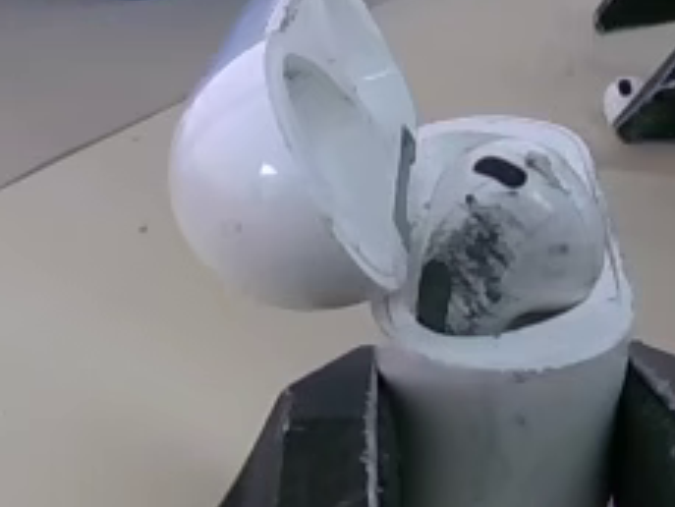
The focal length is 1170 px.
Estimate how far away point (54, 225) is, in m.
0.28
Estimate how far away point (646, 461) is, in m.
0.08
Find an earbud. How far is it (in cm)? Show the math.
Position in the image: (514, 237)
Edges: (417, 237), (608, 237)
Apparent span = 608 − 417 = 191 px
Physical span ≈ 1.4 cm
Distance = focal length × physical span ÷ apparent span = 1170 × 1.4 ÷ 191 = 8.6 cm
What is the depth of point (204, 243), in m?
0.08
